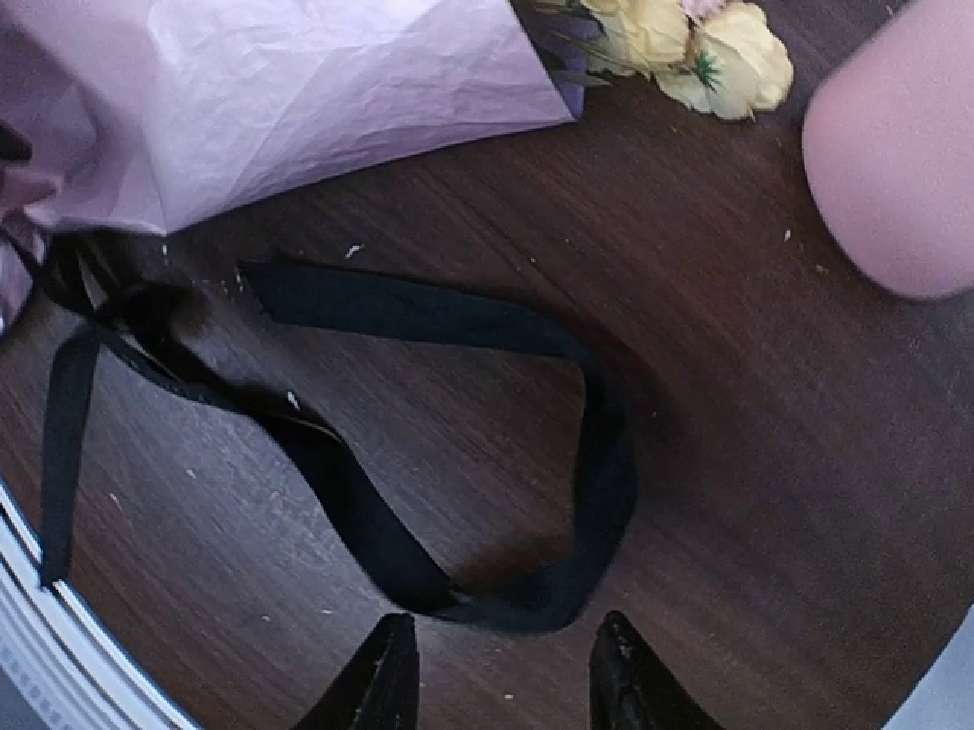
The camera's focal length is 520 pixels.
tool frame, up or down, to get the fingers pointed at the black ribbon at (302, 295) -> up
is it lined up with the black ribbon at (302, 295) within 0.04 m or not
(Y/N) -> N
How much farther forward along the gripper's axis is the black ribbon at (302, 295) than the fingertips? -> 0.141 m
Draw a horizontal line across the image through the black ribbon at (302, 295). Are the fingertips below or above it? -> below
